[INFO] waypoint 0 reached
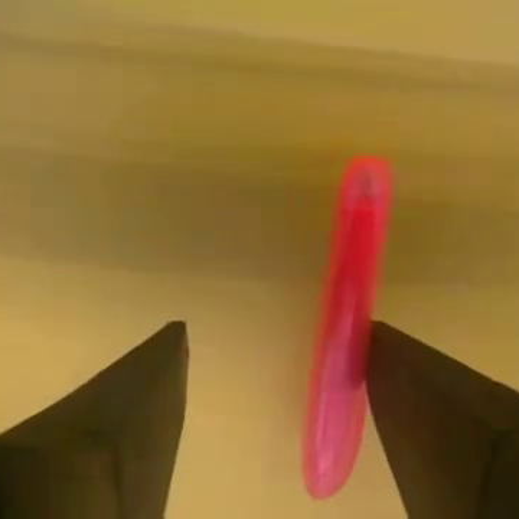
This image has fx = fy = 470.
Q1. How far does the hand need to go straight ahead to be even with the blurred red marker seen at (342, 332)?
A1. Around 0.6 centimeters forward.

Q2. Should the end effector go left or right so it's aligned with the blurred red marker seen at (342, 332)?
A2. right

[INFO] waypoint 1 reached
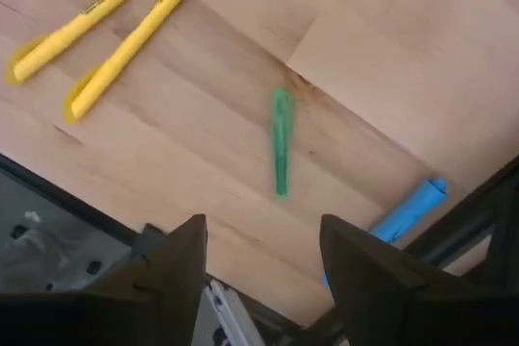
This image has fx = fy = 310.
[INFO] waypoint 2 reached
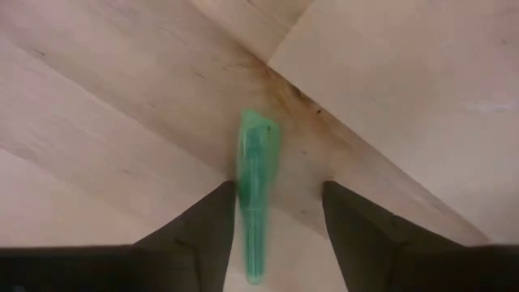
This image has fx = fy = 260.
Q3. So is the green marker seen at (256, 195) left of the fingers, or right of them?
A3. That's left.

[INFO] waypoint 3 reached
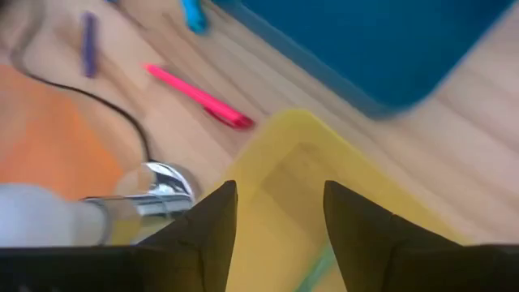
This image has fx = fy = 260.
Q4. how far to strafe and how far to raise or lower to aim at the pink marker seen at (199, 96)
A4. Move 6.7 centimeters left and 1.3 centimeters up.

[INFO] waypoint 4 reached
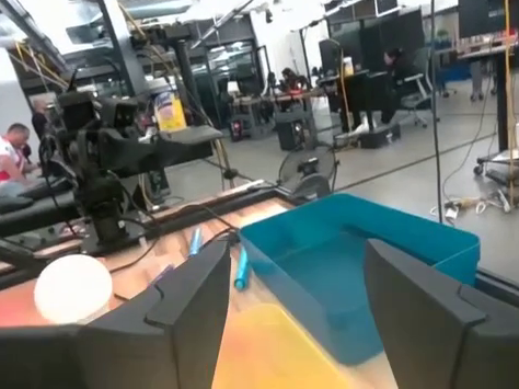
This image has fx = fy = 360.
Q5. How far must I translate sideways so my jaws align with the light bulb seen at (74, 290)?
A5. About 16.5 centimeters left.

